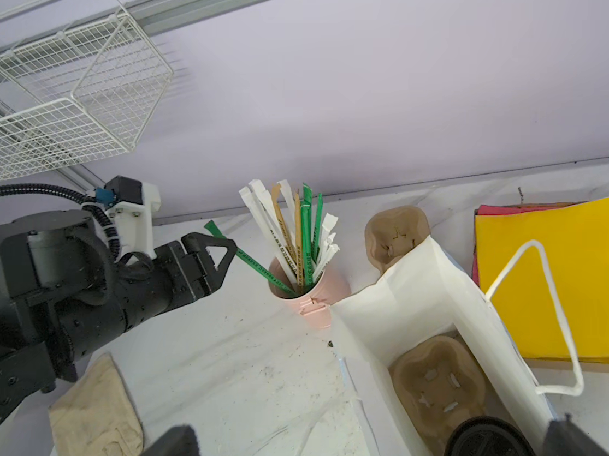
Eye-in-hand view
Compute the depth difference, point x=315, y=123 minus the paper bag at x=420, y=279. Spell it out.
Twenty-eight centimetres
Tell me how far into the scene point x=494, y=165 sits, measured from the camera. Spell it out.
Sixty-two centimetres
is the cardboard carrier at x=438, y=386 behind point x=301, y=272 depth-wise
No
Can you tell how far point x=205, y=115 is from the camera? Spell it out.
Sixty-seven centimetres
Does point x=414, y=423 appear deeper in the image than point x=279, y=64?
No
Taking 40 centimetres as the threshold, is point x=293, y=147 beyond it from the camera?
Yes
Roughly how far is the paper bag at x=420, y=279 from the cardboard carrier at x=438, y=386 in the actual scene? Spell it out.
Twenty-one centimetres
